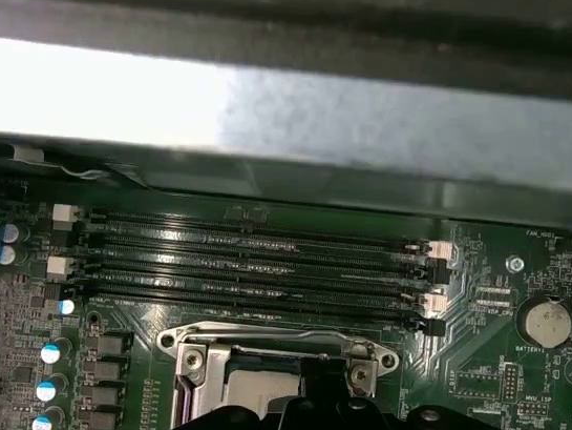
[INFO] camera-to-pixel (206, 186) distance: 17.2 centimeters
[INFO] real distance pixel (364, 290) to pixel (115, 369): 10.7 centimeters
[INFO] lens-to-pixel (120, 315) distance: 17.6 centimeters
